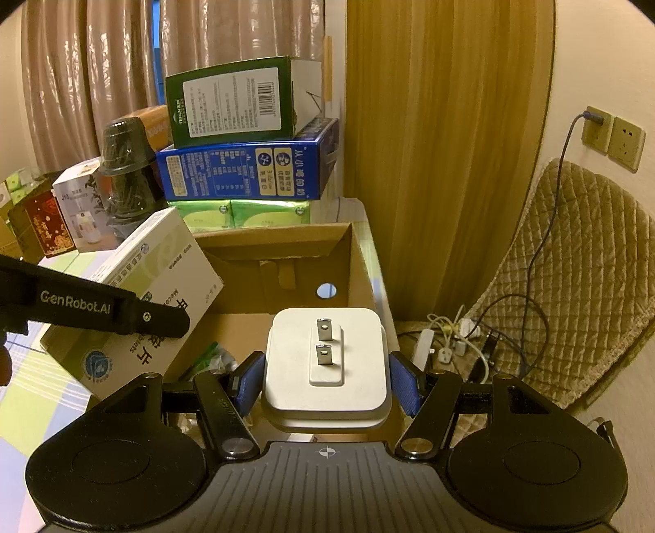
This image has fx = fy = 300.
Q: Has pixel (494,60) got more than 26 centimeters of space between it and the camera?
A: Yes
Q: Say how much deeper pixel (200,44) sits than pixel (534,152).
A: About 39.7 centimeters.
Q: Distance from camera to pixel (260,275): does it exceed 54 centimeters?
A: No
